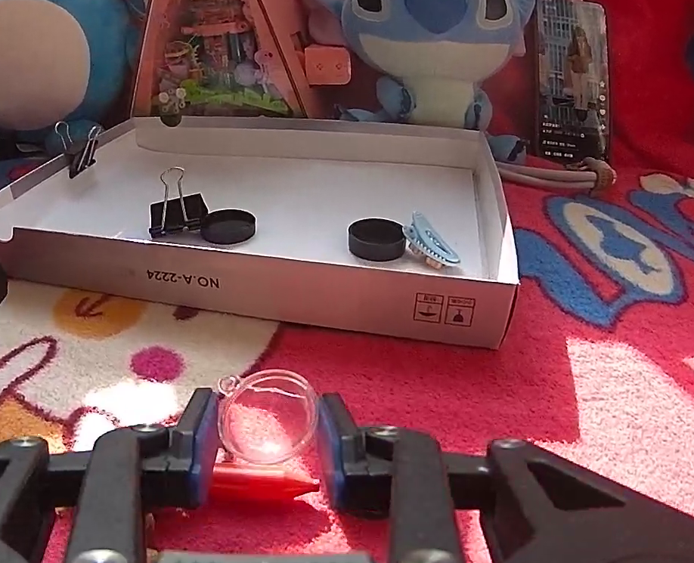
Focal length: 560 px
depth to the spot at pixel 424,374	24cm.
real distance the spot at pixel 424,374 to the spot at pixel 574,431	7cm.
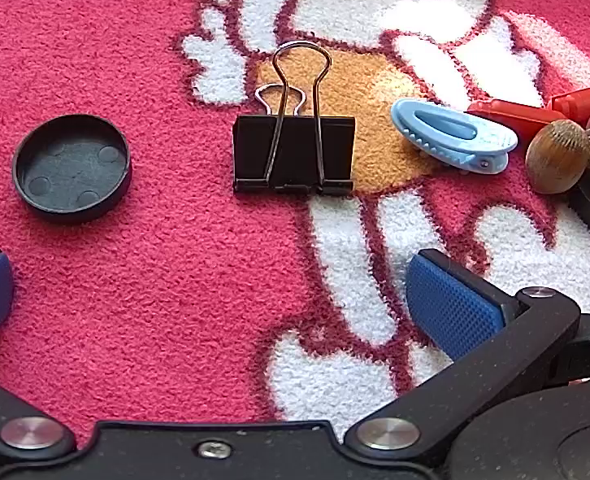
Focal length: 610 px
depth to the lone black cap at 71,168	16cm.
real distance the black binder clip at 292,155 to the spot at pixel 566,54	14cm.
